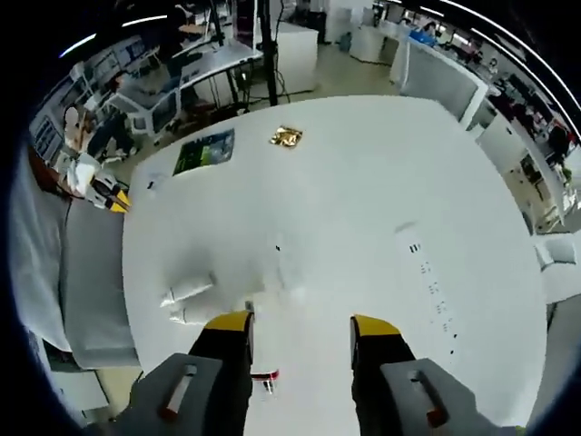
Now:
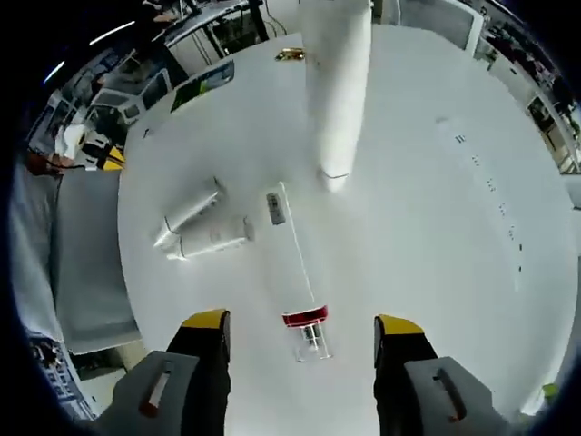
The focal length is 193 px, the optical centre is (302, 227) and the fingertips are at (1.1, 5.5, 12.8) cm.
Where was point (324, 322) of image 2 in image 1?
[277, 379]
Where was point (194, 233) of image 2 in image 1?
[194, 310]
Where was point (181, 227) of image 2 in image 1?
[183, 301]
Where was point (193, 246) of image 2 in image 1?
[193, 318]
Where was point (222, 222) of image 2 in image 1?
[215, 308]
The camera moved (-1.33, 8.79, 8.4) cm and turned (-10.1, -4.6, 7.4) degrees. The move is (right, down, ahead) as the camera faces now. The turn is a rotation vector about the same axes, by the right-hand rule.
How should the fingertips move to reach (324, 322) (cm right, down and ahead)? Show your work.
Same point in image 1: (277, 379)
Lens distortion: too large to triangulate
Depth ≈ 17.2 cm
Right of the camera ≈ 2.1 cm
Down from the camera ≈ 9.3 cm
From the fingertips = (right, down, depth) - fingertips = (2.1, 9.3, 17.2) - (1.1, 5.5, 12.8) = (1.0, 3.8, 4.4) cm
Between the fingers? no
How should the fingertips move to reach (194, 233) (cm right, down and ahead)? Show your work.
Same point in image 1: (194, 310)
Lens distortion: too large to triangulate
Depth ≈ 17.4 cm
Right of the camera ≈ -10.9 cm
Down from the camera ≈ 0.7 cm
From the fingertips = (right, down, depth) - fingertips = (-10.9, 0.7, 17.4) - (1.1, 5.5, 12.8) = (-12.0, -4.8, 4.6) cm
Between the fingers? no
